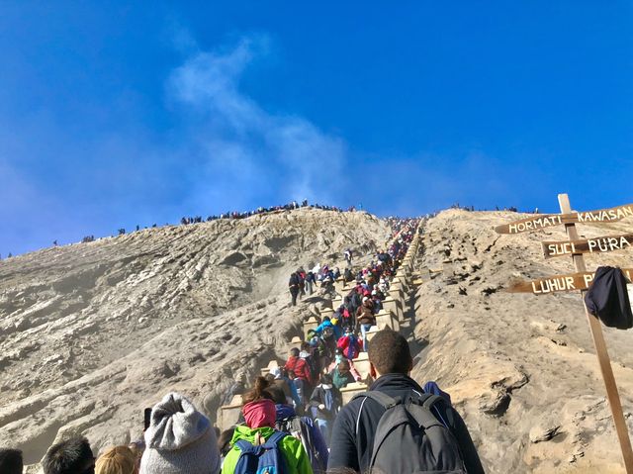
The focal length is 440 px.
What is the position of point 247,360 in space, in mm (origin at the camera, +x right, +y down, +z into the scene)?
(-2120, 3813, 13641)

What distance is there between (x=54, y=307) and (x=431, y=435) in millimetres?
29431

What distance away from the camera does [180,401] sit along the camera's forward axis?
2777 mm

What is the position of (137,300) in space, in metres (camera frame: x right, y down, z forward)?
(-11.15, 3.95, 27.62)

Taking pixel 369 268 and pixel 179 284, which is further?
pixel 179 284

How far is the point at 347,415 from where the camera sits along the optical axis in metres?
2.60

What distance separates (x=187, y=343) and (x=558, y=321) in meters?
12.4

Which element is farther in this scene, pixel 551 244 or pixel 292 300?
pixel 292 300

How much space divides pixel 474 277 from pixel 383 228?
28197 mm

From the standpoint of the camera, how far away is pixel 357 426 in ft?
8.32

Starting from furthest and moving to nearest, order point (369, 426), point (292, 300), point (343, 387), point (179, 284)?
1. point (179, 284)
2. point (292, 300)
3. point (343, 387)
4. point (369, 426)

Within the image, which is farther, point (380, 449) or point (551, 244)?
point (551, 244)

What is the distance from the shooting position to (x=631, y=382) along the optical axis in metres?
6.83

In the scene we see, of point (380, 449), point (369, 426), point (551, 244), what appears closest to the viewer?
point (380, 449)

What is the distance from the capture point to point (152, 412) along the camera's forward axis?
2.73m

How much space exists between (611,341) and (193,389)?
10.1 meters

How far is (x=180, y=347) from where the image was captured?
1627 centimetres

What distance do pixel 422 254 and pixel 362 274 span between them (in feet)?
29.8

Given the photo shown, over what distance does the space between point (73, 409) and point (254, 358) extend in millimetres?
5431

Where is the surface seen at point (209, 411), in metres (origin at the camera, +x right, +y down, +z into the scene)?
(-2.76, 4.47, 11.37)

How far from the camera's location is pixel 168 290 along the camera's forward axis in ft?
97.6

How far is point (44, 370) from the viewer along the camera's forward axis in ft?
64.3

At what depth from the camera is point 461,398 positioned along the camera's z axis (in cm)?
711
